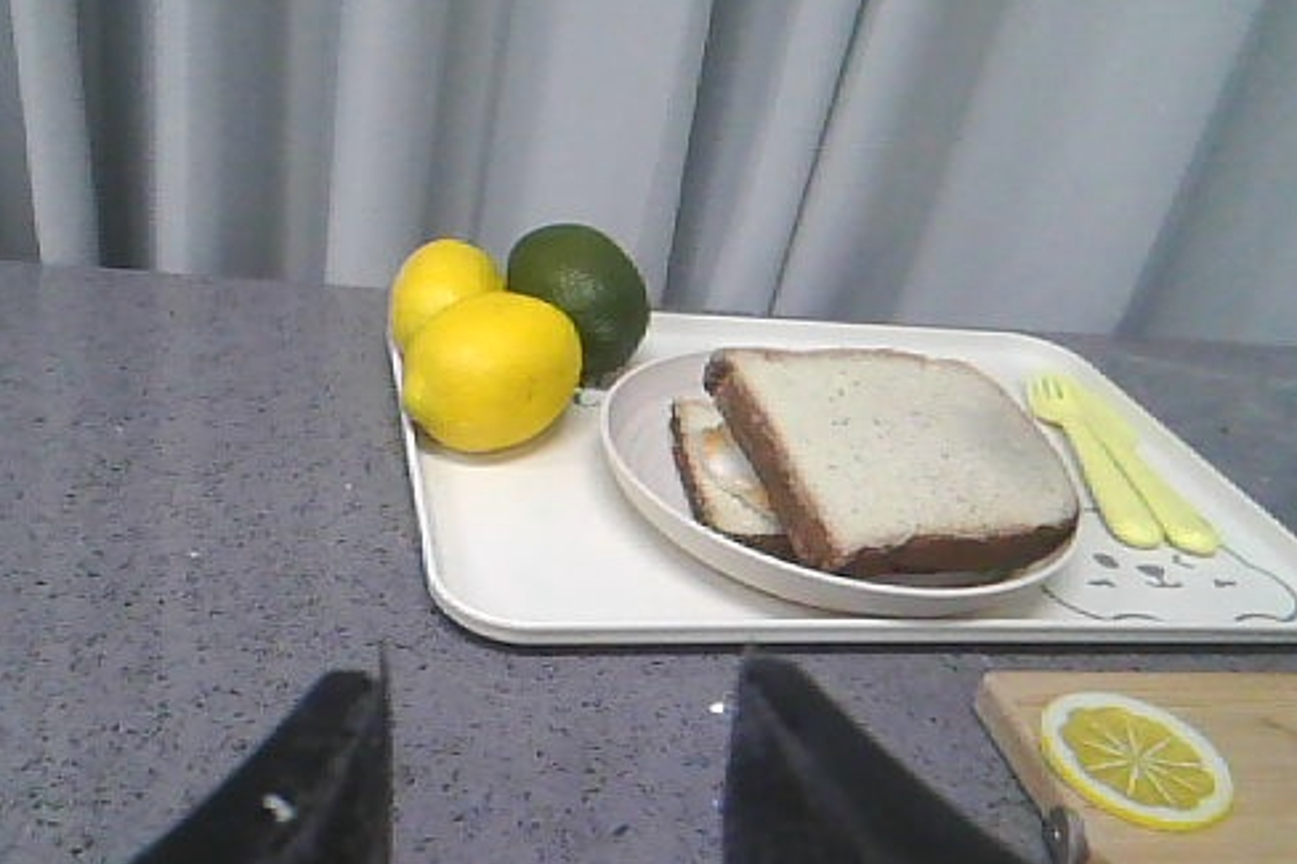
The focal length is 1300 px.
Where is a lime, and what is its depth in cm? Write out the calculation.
Pixel: (567, 264)
Endpoints: (535, 230), (633, 352)
Size in the image = sqrt((633 - 535)**2 + (352 - 230)**2) = 156 px
True size ~ 7.3 cm
Depth = focal length * true size / size in the image = 1300 * 7.3 / 156 = 60.8 cm
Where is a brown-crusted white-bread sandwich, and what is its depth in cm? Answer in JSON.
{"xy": [899, 463], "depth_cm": 49.0}
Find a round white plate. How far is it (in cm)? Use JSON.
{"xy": [639, 402], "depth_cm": 58.7}
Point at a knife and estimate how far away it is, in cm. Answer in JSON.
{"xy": [1186, 527], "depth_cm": 56.2}
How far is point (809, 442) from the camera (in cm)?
48.2
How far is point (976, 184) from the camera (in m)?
0.765
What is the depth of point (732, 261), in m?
0.727
